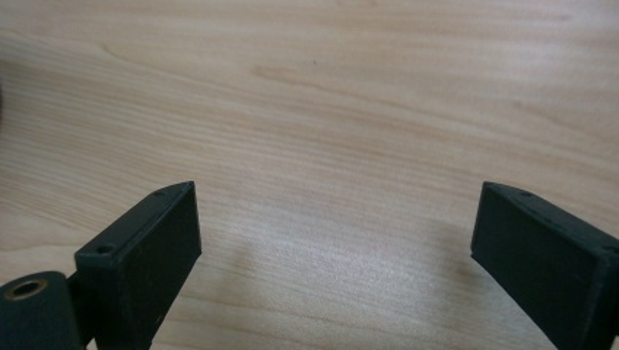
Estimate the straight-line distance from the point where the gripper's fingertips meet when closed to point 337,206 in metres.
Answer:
0.012

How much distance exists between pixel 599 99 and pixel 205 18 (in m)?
0.194

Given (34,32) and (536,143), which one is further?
(34,32)

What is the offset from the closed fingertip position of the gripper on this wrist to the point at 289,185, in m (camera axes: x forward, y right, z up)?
(0.015, -0.017, 0.002)

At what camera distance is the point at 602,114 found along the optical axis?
12.9 centimetres

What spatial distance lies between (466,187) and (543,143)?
0.038 meters

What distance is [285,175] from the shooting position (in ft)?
0.427

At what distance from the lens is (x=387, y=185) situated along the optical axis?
4.88 inches

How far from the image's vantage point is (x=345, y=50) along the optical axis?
15.7 centimetres

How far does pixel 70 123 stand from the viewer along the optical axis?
15.3 cm

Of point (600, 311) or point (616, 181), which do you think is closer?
point (600, 311)

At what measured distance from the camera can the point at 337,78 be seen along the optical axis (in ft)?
0.492

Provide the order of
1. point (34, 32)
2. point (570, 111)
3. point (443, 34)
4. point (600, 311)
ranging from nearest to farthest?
point (600, 311) < point (570, 111) < point (443, 34) < point (34, 32)

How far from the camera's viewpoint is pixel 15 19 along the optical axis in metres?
0.194

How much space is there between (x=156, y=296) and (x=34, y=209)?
10.6 cm

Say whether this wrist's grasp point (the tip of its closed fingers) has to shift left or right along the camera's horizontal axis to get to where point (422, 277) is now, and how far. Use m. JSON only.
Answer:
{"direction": "right", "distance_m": 0.030}

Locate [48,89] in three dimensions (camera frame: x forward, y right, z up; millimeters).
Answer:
(165, -136, 45)

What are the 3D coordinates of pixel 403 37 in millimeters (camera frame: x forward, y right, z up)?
(158, 47, 69)

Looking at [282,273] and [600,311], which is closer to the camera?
[600,311]

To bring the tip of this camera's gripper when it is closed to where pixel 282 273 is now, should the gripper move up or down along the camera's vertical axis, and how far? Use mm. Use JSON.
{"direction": "down", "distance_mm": 29}

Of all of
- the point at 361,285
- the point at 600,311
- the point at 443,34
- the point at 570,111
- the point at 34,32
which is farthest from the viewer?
the point at 34,32

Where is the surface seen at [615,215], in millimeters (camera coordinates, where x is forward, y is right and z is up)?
(112, 108, -14)

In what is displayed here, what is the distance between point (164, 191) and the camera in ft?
0.279

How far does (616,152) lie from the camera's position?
0.399ft

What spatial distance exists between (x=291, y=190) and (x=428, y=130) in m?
0.063

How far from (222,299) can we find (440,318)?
0.073 metres

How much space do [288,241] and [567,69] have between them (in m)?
0.144
